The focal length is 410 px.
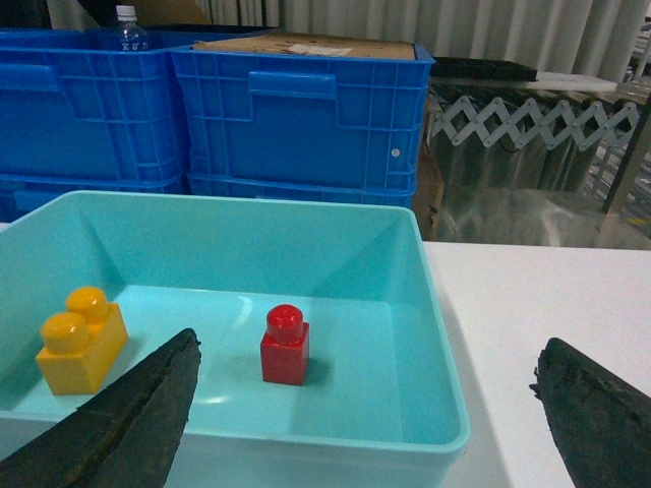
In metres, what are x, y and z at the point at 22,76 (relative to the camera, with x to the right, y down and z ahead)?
(-0.355, -0.204, 0.463)

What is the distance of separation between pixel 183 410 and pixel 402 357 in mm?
242

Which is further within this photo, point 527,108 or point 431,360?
point 527,108

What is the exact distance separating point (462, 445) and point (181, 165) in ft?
1.70

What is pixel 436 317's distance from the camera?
226mm

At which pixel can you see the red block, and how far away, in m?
(286, 347), 0.287 m

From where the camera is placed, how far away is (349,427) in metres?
0.28

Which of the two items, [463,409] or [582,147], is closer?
[463,409]

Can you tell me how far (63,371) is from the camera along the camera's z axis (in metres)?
0.28

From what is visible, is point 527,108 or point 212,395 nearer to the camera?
point 212,395

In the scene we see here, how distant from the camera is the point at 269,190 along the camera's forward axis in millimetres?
551

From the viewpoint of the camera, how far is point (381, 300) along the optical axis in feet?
1.31

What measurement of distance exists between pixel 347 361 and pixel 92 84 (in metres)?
0.44

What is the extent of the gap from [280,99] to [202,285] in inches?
9.70

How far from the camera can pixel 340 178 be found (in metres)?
0.54

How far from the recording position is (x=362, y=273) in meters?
0.39

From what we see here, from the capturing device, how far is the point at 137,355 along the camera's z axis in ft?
1.07

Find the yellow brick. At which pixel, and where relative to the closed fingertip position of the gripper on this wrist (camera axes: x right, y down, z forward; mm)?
(80, 339), offset (-180, 35, 173)

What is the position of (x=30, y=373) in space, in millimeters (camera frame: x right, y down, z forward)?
(-227, 89, 303)
